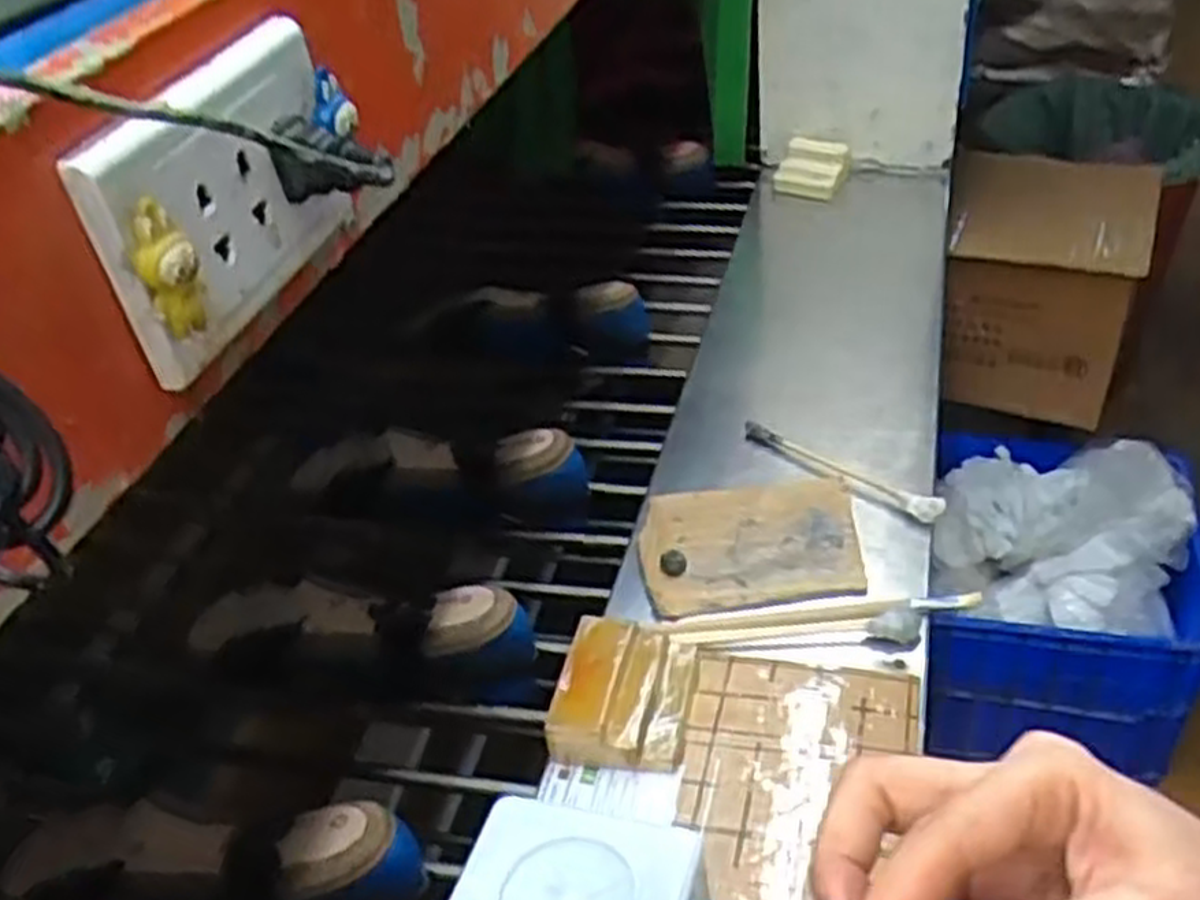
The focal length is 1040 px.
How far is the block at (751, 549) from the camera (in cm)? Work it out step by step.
Endpoints: (638, 561), (857, 533)
Real size ≈ 17.2 cm
Size in the image = sqrt((857 - 638)^2 + (561 - 533)^2) = 221 px
Distance = focal length * real size / size in the image = 1040 * 17.2 / 221 = 80.9 cm
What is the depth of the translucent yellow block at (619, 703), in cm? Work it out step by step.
Endpoints: (619, 619), (619, 768)
Real size ≈ 9.7 cm
Size in the image = 768 - 619 = 149 px
Distance = focal length * real size / size in the image = 1040 * 9.7 / 149 = 67.7 cm
